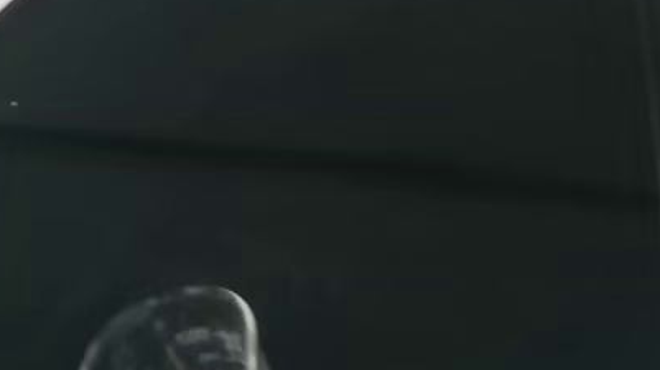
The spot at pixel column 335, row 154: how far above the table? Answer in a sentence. Measured up from the table, the spot at pixel column 335, row 154 is at 0.0 centimetres.
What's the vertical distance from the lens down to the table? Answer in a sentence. The camera is 40.5 centimetres above the table.
